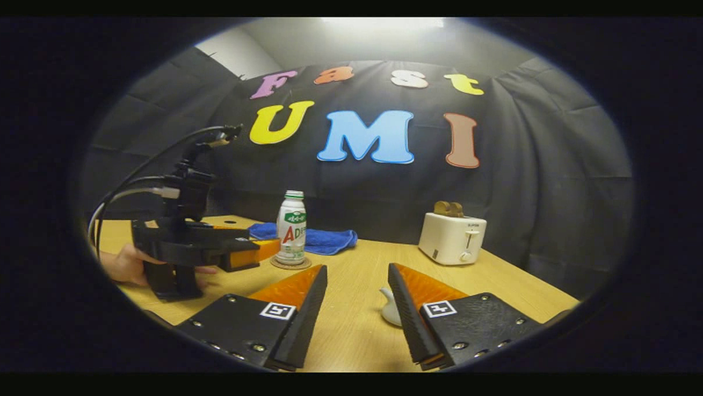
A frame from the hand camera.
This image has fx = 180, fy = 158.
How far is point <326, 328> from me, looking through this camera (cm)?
approximately 15.1cm
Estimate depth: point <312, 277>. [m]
approximately 0.117m
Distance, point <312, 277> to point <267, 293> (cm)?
approximately 4.0cm
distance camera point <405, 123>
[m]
approximately 0.627m
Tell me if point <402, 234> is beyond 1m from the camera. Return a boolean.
false
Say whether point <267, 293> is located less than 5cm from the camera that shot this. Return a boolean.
false
